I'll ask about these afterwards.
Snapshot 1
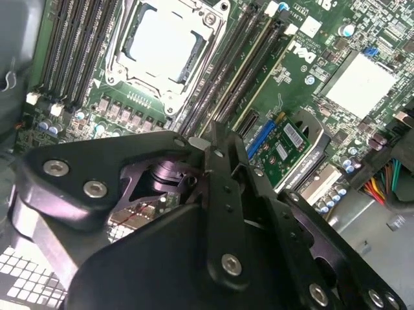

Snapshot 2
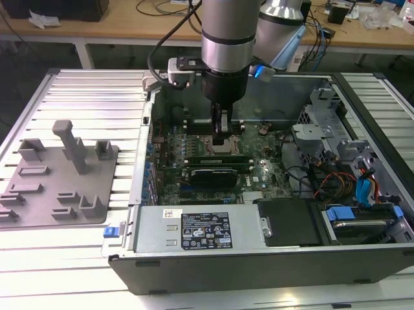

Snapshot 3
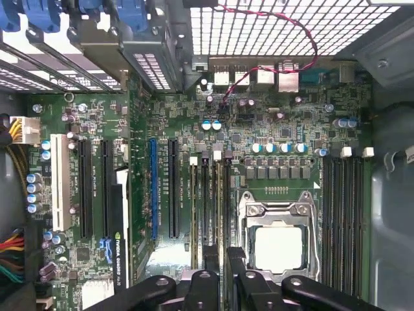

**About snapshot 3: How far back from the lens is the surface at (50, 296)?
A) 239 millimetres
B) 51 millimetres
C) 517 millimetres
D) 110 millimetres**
A)

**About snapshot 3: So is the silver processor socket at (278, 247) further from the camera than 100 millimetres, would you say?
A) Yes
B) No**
A)

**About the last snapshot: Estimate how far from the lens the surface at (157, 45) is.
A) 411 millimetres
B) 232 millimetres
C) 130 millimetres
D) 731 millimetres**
C)

